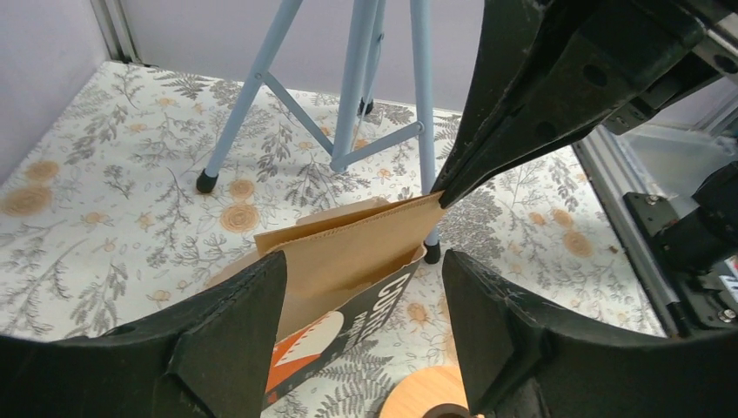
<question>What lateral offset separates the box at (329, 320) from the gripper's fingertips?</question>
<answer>2.4cm left</answer>
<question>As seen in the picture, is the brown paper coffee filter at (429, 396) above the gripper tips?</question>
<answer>no</answer>
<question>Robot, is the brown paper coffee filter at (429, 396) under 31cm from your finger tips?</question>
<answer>yes</answer>
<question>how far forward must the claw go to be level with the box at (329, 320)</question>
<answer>roughly 1.7cm</answer>
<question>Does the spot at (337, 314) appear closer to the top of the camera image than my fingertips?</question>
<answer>no</answer>
